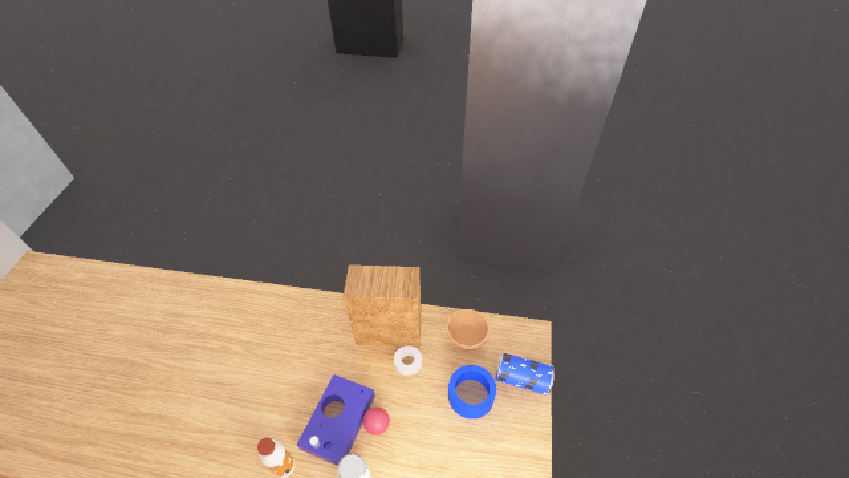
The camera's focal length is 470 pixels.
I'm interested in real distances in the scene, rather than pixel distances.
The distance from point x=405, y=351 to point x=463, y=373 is 15.3 cm.
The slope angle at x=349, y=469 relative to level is 0 degrees.
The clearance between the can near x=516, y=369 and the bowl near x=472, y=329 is 4.8 cm.
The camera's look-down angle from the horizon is 51 degrees.
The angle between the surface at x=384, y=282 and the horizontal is 0 degrees.
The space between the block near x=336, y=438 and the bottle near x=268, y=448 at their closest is 2.0 cm.
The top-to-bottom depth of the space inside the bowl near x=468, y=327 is 3.7 cm.
